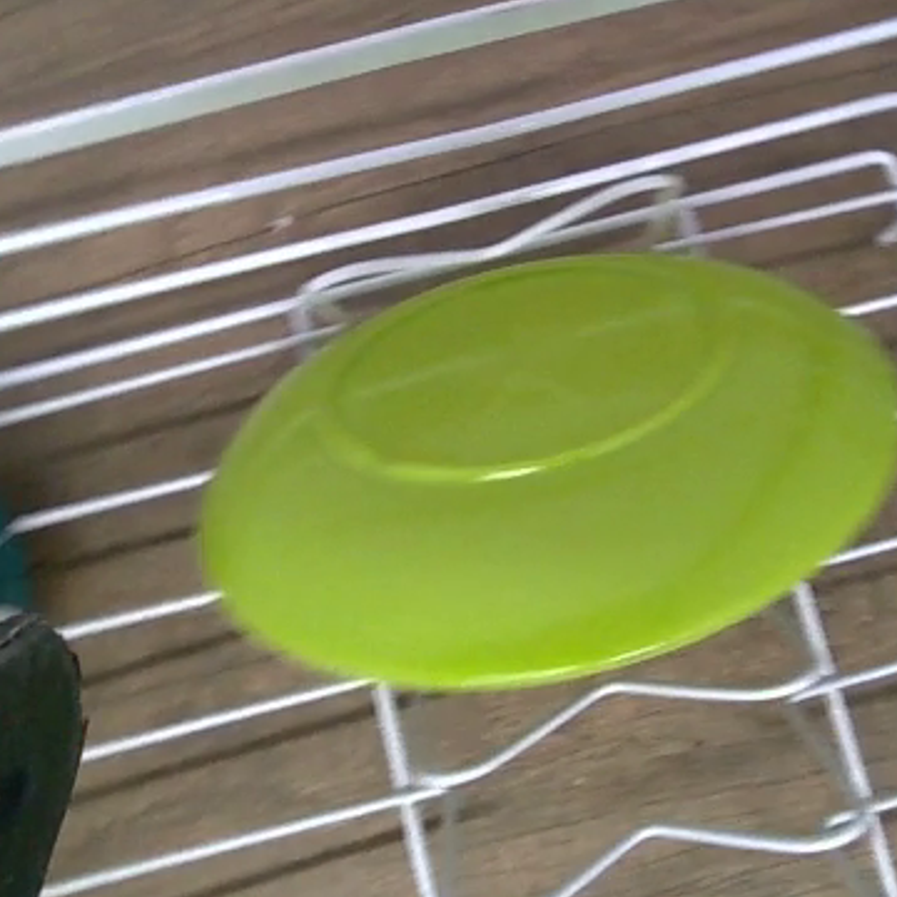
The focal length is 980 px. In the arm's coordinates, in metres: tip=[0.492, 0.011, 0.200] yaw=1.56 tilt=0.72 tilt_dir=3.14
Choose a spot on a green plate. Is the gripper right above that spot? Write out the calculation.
Green plate: at (566, 467)
Where the gripper would land: (534, 655)
Error right in the picture: about 0.006 m
Error up in the picture: about 0.031 m
Picture right, in the arm's axes = (cos(yaw), sin(yaw)) = (cos(1.56), sin(1.56)) = (0.011, 1.000)
Picture up, in the arm's axes = (-sin(yaw), cos(yaw)) = (-1.000, 0.011)
Move = error right * picture right + error up * picture up = 0.006 * (0.011, 1.000) + 0.031 * (-1.000, 0.011) = (-0.031, 0.006) m
New position = tip + move = (0.492, 0.011) + (-0.031, 0.006) = (0.461, 0.017) m
Distance to move = sqrt((-0.031)^2 + 0.006^2) = 0.032 m
Lined up (within 0.02 m)? 0.032 >= 0.02, so no
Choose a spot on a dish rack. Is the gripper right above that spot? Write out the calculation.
Dish rack: at (696, 195)
Where the gripper would land: (534, 655)
Error right in the picture: about 0.048 m
Error up in the picture: about 0.124 m
Picture right, in the arm's axes = (cos(yaw), sin(yaw)) = (cos(1.56), sin(1.56)) = (0.011, 1.000)
Picture up, in the arm's axes = (-sin(yaw), cos(yaw)) = (-1.000, 0.011)
Move = error right * picture right + error up * picture up = 0.048 * (0.011, 1.000) + 0.124 * (-1.000, 0.011) = (-0.123, 0.049) m
New position = tip + move = (0.492, 0.011) + (-0.123, 0.049) = (0.369, 0.060) m
Distance to move = sqrt((-0.123)^2 + 0.049^2) = 0.132 m
Lined up (within 0.02 m)? 0.132 >= 0.02, so no
